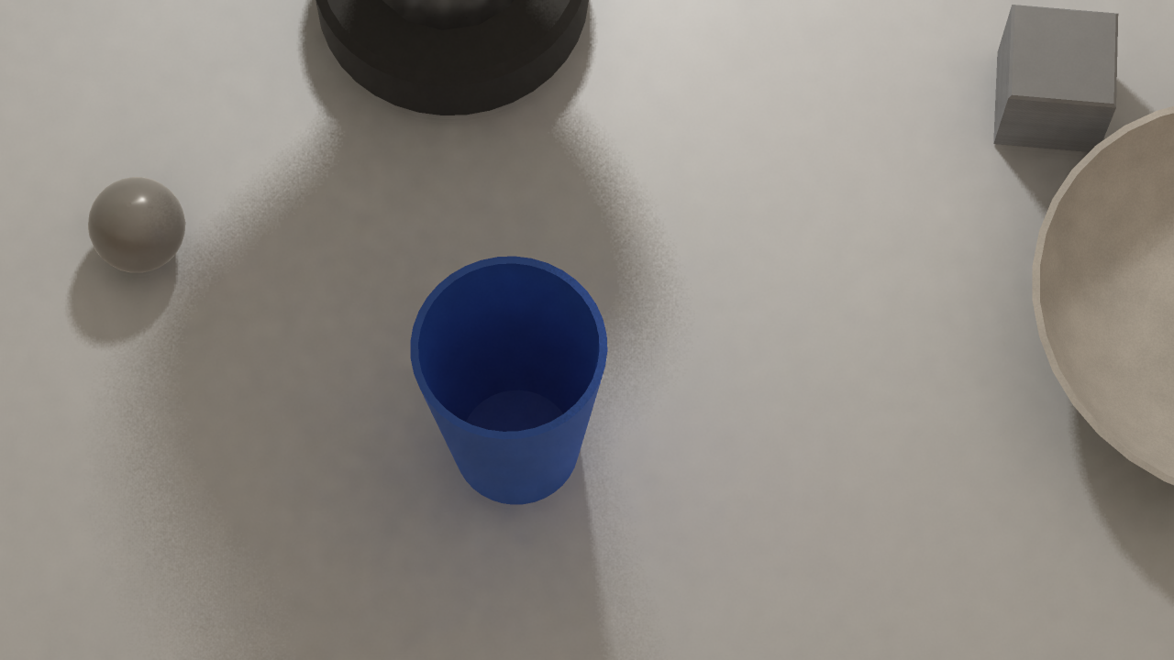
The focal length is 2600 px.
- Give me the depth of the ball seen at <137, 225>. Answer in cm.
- Approximately 105.7 centimetres.
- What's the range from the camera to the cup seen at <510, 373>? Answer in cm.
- It's 105.3 centimetres away.
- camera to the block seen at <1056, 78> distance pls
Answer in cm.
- The camera is 107.4 centimetres from the block seen at <1056, 78>.
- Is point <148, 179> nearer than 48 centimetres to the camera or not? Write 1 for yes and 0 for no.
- 0
